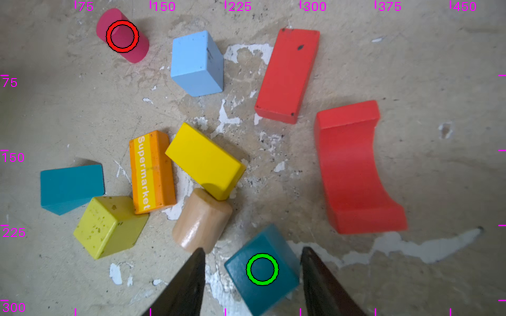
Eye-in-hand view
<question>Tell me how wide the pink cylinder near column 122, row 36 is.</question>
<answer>roughly 28mm</answer>
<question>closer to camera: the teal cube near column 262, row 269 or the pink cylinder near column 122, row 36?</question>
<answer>The nearer one is the teal cube.</answer>
